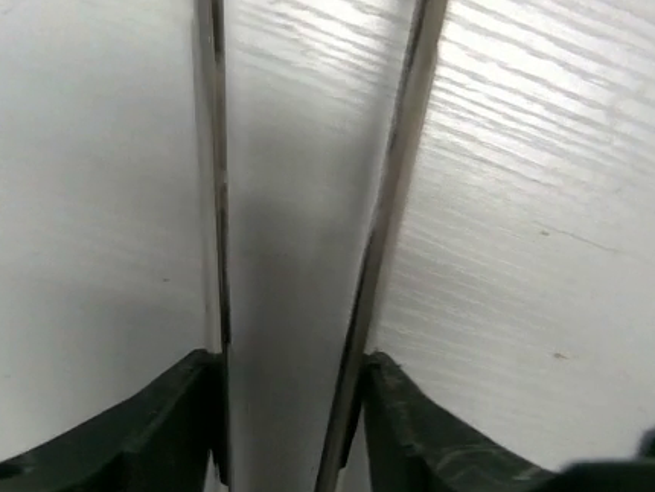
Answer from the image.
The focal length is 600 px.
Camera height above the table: 0.139 m.
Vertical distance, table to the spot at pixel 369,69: 0.000 m.
